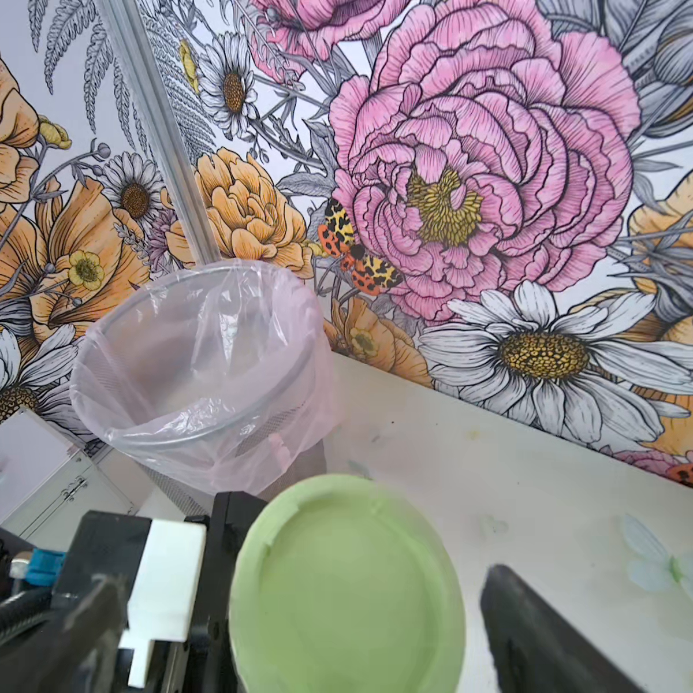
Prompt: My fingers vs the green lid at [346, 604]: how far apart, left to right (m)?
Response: right by 0.014m

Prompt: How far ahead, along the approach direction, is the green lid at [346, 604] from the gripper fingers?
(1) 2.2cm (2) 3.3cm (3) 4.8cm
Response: (1)

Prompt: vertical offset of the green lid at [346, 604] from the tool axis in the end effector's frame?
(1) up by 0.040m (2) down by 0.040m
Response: (2)

